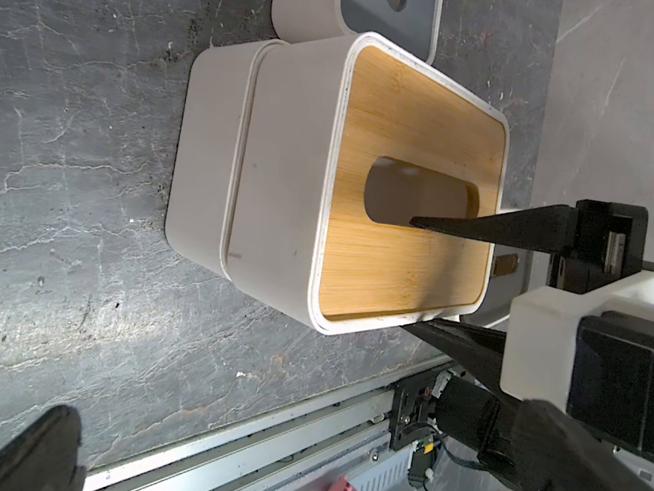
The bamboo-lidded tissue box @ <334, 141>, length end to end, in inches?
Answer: About 8.2 in, I think.
